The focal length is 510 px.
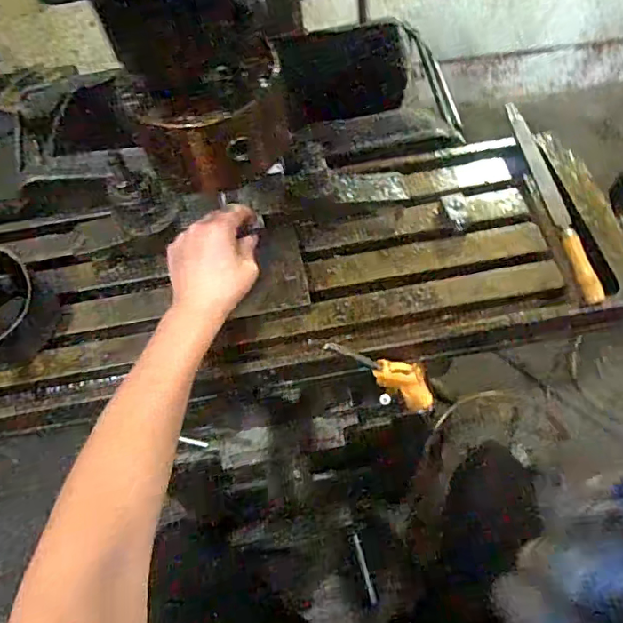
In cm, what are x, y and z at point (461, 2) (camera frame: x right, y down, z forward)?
(47.4, -97.5, 156.9)

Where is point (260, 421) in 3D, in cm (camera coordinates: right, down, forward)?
(-6.1, 13.3, 62.8)

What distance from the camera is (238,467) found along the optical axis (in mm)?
630

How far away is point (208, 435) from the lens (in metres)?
0.618

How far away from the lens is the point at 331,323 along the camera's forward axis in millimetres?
511

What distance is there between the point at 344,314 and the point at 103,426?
9.93 inches

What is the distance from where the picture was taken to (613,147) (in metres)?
1.806

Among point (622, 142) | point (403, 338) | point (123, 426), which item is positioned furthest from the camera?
point (622, 142)

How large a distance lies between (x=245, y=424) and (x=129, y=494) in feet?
1.031

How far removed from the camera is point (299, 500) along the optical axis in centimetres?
63.0

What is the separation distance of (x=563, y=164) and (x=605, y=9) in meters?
1.516

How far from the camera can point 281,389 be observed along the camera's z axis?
2.037 feet

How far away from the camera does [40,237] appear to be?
20.73 inches

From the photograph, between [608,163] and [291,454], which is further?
[608,163]

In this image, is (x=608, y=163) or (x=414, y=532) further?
(x=608, y=163)

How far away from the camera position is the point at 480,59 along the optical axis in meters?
1.805

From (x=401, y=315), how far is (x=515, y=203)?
0.193 m

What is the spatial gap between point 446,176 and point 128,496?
0.464 metres

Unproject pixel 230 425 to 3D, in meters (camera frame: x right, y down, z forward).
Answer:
(-0.097, 0.136, 0.626)

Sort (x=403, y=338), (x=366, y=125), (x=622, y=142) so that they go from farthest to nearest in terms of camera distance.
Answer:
(x=622, y=142), (x=366, y=125), (x=403, y=338)

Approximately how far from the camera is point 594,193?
0.576 meters

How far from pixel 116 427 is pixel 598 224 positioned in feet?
1.680

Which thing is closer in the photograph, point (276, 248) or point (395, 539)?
point (276, 248)
